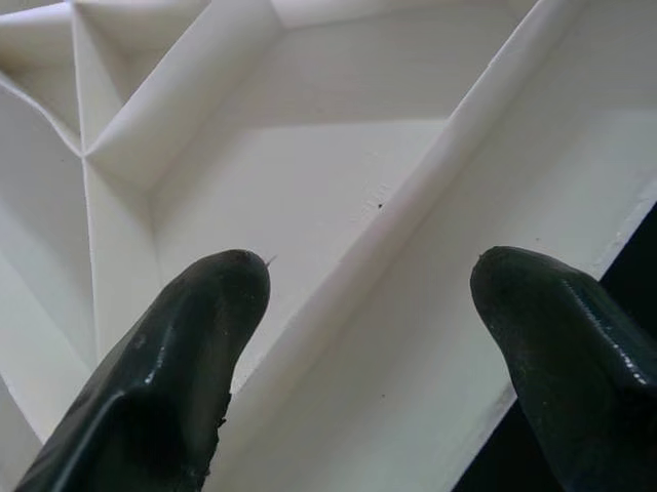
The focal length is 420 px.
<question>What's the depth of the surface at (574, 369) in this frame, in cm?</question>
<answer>6.7 centimeters</answer>
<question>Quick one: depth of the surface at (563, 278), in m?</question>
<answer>0.070 meters</answer>
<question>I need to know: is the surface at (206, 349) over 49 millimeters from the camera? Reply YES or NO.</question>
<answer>YES</answer>
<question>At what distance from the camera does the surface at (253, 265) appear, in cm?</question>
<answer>9.4 centimeters</answer>
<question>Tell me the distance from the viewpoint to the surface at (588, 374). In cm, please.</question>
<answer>6.4 centimeters</answer>
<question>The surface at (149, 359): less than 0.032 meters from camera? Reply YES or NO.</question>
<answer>NO</answer>
